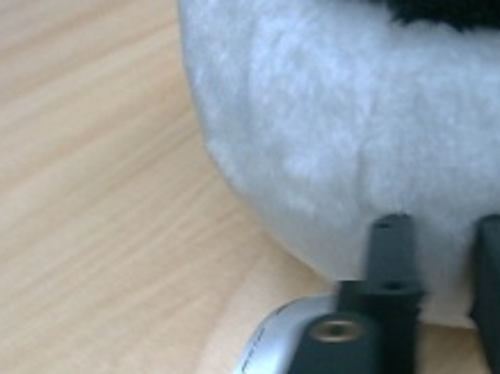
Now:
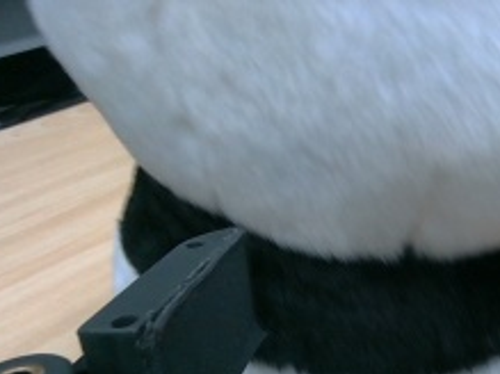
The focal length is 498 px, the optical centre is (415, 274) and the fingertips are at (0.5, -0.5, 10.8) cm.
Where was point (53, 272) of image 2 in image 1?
[86, 75]
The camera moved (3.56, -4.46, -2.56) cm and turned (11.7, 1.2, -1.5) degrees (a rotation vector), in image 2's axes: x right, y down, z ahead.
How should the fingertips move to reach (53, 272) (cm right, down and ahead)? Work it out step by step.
Match in image 1: (86, 75)
Lens distortion: small
Corrected for the turn = (86, 75) rotated by (-11.7, -1.2, 1.5) degrees = (95, 176)
Parallax in y = 176 - 272 = -96 px
Pixels from centre = 176 - 274 = -98 px
Depth = (focal length × move down - pixels from centre × move ahead) / parallax = (498 × (-4.46) - (-98) × (-2.56)) / (-96) = (-2221.08 - 250.88) / (-96) = -2471.96 / (-96) = 25.7 cm
Right of the camera ≈ -18.9 cm
Down from the camera ≈ -0.1 cm
From the fingertips = (right, down, depth) - fingertips = (-18.9, -0.1, 25.7) - (0.5, -0.5, 10.8) = (-19.4, 0.4, 14.9) cm
Between the fingers? no
